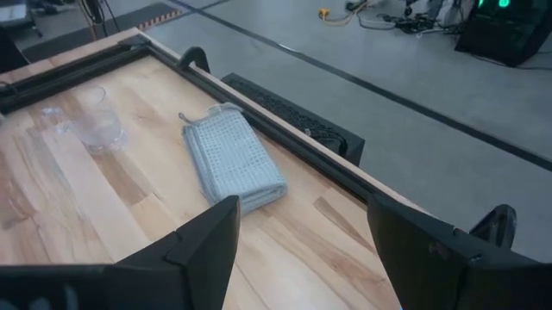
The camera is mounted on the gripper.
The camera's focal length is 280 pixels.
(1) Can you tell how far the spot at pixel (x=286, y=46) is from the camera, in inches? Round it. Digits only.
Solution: 96
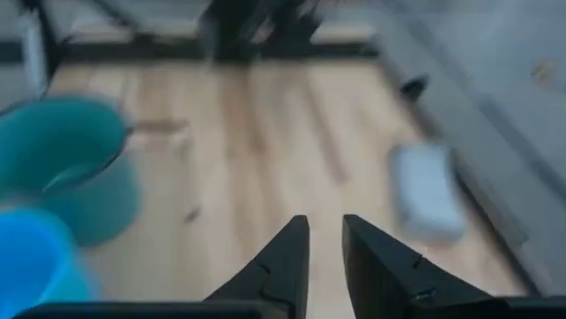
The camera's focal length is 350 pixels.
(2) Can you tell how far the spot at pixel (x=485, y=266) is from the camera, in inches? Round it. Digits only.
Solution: 20
